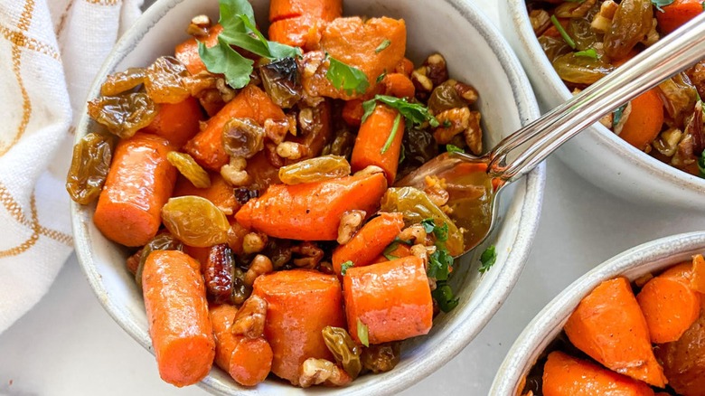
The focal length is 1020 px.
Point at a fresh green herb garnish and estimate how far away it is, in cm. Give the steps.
Pixel: (403, 108)
Edges: (363, 102), (437, 120)
Apparent size = sqrt((437 - 363)^2 + (120 - 102)^2) = 76 px
Physical size: about 2.4 cm
Distance from the camera = focal length * physical size / apparent size = 1020 * 2.4 / 76 = 32.2 cm
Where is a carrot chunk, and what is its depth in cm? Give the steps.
Pixel: (311, 206)
Edges: (239, 222), (385, 190)
Apparent size = sqrt((385 - 239)^2 + (222 - 190)^2) = 149 px
Physical size: about 4.5 cm
Distance from the camera = focal length * physical size / apparent size = 1020 * 4.5 / 149 = 30.8 cm
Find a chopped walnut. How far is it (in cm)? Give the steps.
Pixel: (322, 373)
Edges: (298, 371), (351, 377)
Apparent size = sqrt((351 - 298)^2 + (377 - 371)^2) = 53 px
Physical size: about 1.5 cm
Distance from the camera = focal length * physical size / apparent size = 1020 * 1.5 / 53 = 28.9 cm
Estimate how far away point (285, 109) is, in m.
0.32
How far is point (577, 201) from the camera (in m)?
0.36
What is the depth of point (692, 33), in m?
0.26
